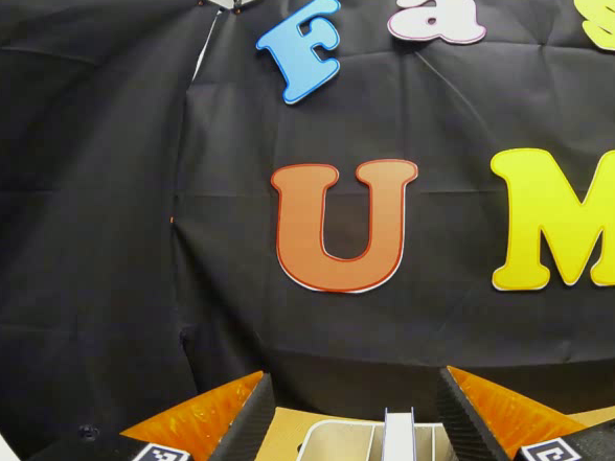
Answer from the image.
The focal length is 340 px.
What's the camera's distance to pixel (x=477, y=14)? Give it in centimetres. From the viewpoint of this photo, pixel (x=477, y=14) is 56.0 cm away.
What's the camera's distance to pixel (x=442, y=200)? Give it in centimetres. From the viewpoint of this photo, pixel (x=442, y=200) is 57.4 cm away.
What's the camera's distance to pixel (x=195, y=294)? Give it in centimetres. From the viewpoint of this photo, pixel (x=195, y=294) is 76.7 cm away.
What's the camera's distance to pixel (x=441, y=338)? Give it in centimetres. From the viewpoint of this photo, pixel (x=441, y=338) is 54.9 cm away.
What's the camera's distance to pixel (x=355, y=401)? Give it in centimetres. From the viewpoint of this photo, pixel (x=355, y=401) is 63.3 cm away.
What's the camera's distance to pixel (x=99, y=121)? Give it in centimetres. From the viewpoint of this photo, pixel (x=99, y=121) is 65.1 cm away.
